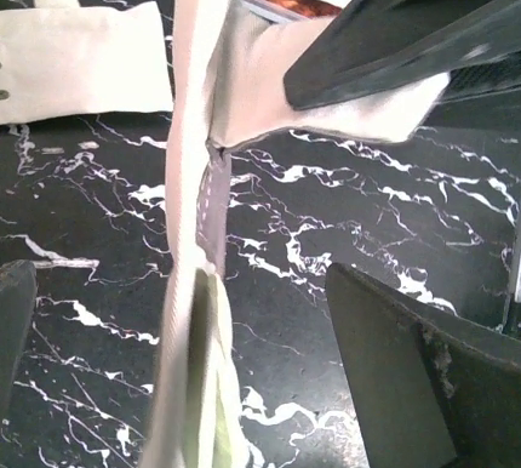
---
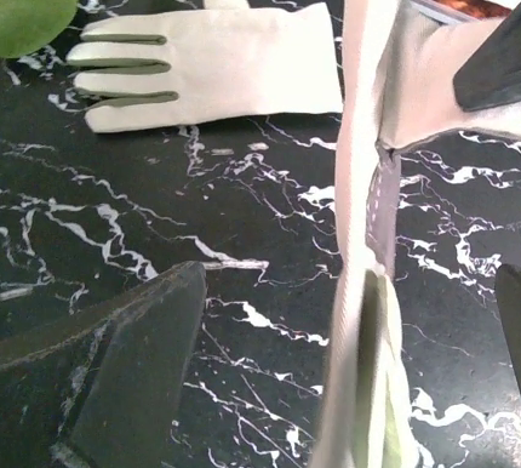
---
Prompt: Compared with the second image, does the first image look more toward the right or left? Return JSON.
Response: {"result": "right"}

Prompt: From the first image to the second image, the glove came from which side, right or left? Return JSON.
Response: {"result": "left"}

